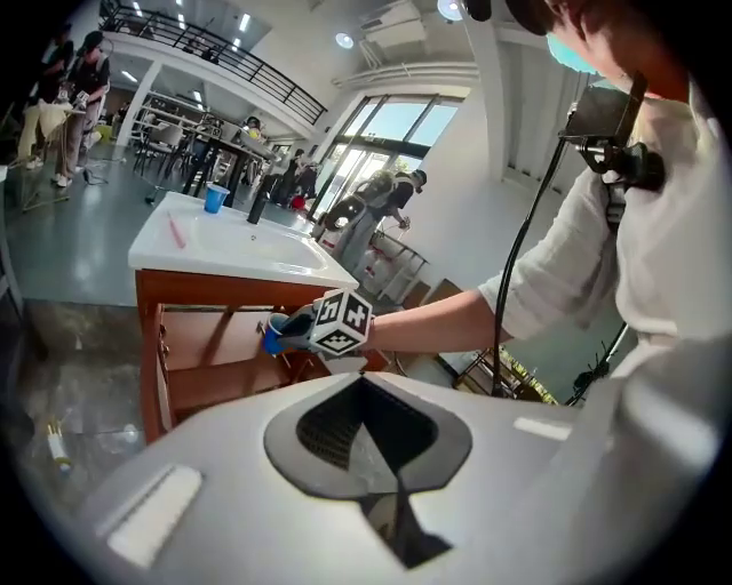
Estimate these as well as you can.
Between the point at (463,241) and the cup at (272,337), which is nearer the lens? Answer: The cup at (272,337) is closer to the camera.
What's the straight distance from the cup at (272,337) over to the dark faucet at (257,207)? Answer: About 449 mm.
Tell me how far into the scene the dark faucet at (257,207) sits, measured from the camera. Answer: 500 mm or so.
Find the distance between the point at (208,351) and the camera. Answer: 415 mm from the camera.
distance from camera to the point at (222,374)? Answer: The depth is 602 mm.
Estimate how far from the lens the point at (235,210) is. Answer: That's 506 mm.
